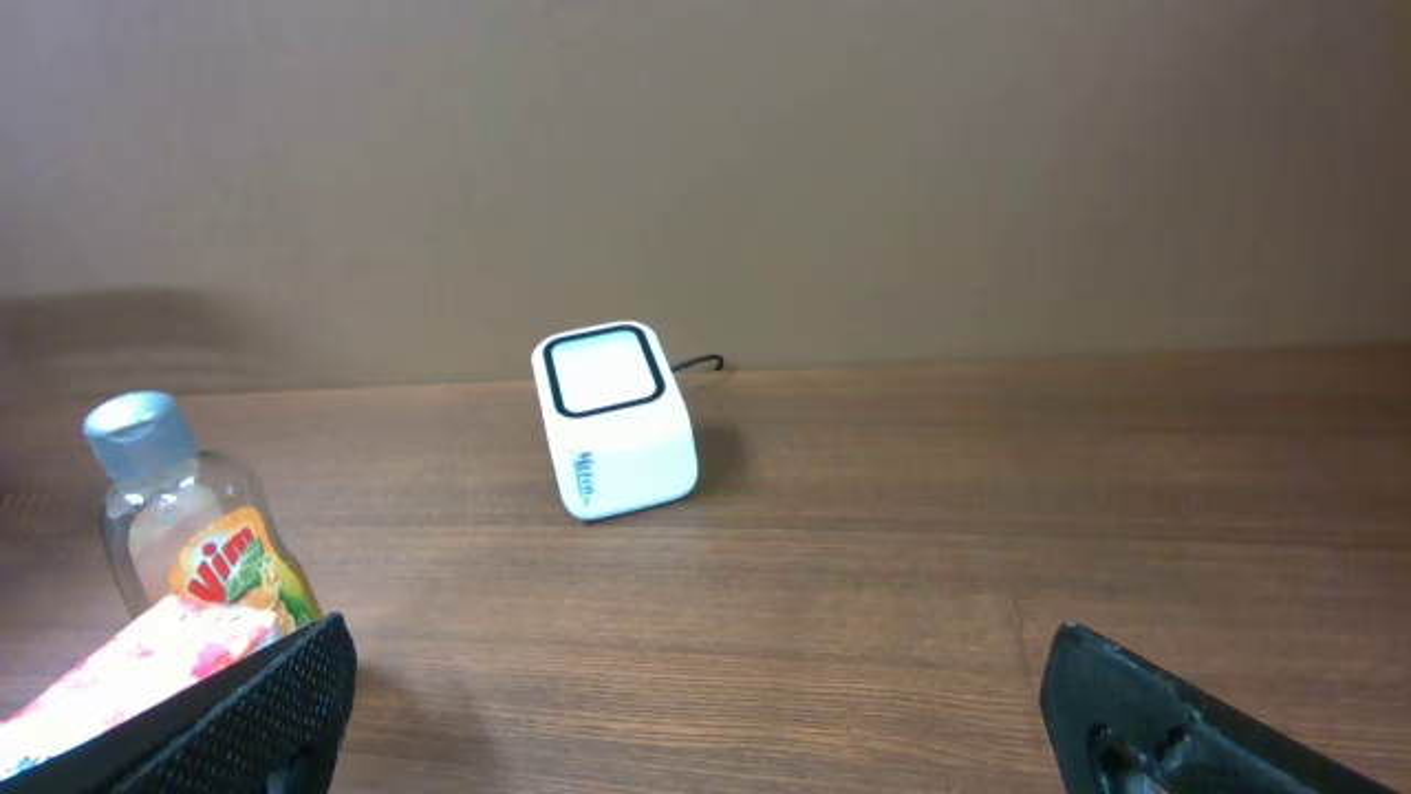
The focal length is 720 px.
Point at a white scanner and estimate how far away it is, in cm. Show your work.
Pixel: (609, 393)
Edges: (548, 432), (683, 403)
Size in pixels = sqrt((683 - 548)^2 + (432 - 403)^2) = 138 px
True size ≈ 8.6 cm
Depth = focal length * true size / size in pixels = 720 * 8.6 / 138 = 44.9 cm
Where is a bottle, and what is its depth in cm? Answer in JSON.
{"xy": [192, 543], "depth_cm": 28.5}
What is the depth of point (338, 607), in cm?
40.7
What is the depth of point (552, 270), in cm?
62.7
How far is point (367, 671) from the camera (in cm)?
35.9
